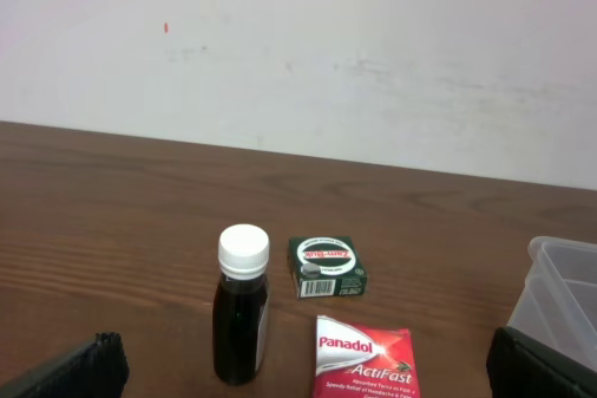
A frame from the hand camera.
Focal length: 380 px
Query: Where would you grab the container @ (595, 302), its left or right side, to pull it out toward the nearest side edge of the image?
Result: Right
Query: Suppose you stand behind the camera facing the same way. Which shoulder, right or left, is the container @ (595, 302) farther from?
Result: Left
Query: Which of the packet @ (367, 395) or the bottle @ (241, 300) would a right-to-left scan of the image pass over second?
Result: The bottle
